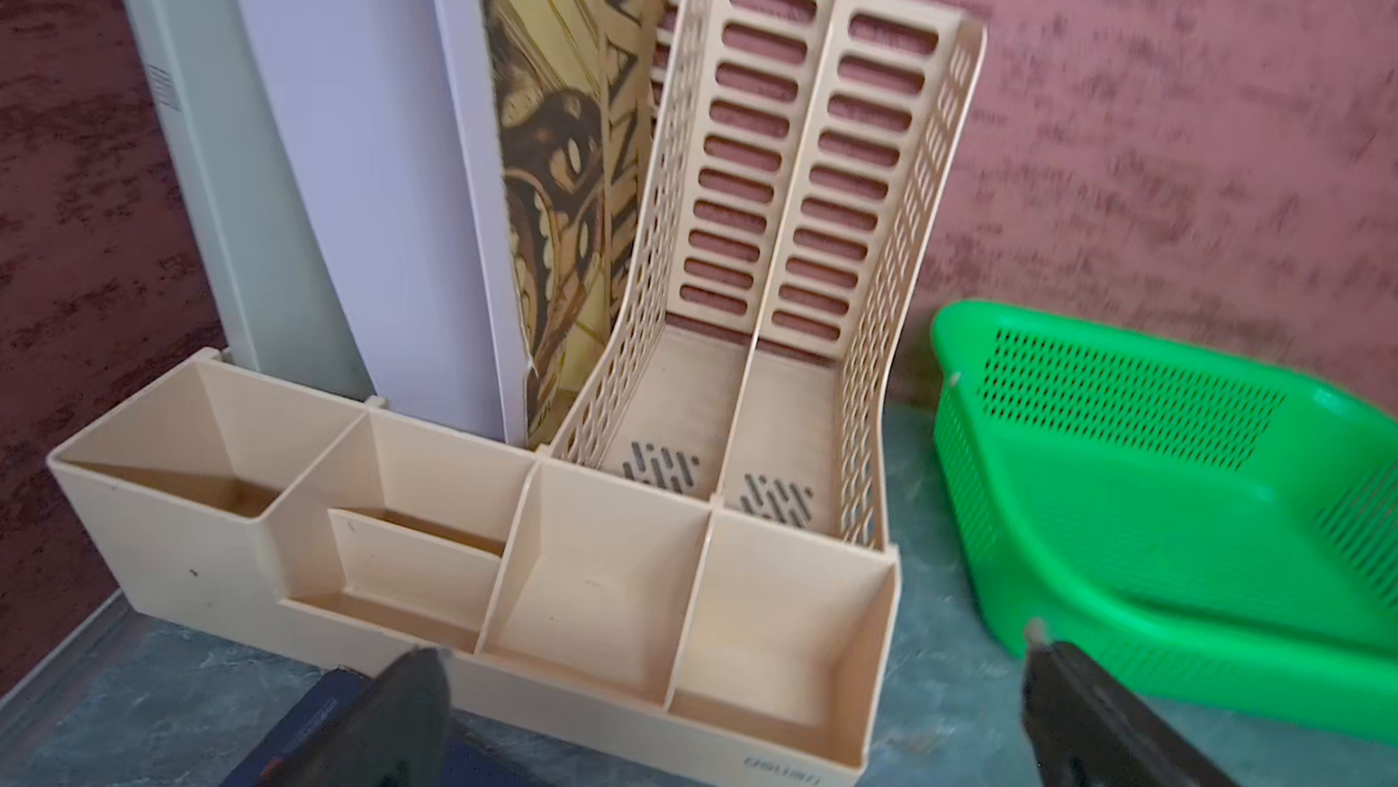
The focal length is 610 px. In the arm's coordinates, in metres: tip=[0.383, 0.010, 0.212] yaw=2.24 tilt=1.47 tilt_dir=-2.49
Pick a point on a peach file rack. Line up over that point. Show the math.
Peach file rack: at (662, 619)
Going straight down, the gripper lands: below the picture
Offset right in the picture ≈ 0.000 m
Offset up in the picture ≈ 0.120 m
Picture right, in the arm's axes = (cos(yaw), sin(yaw)) = (cos(2.24), sin(2.24)) = (-0.620, 0.784)
Picture up, in the arm's axes = (-sin(yaw), cos(yaw)) = (-0.784, -0.620)
Move = offset right × picture right + offset up × picture up = 0.000 × (-0.620, 0.784) + 0.120 × (-0.784, -0.620) = (-0.094, -0.074) m
Goal = tip + move = (0.383, 0.010) + (-0.094, -0.074) = (0.289, -0.064) m
Length of the move = √((-0.094)² + (-0.074)²) = 0.120 m
Already lined up (within 0.02 m)? 0.120 ≥ 0.02, so no
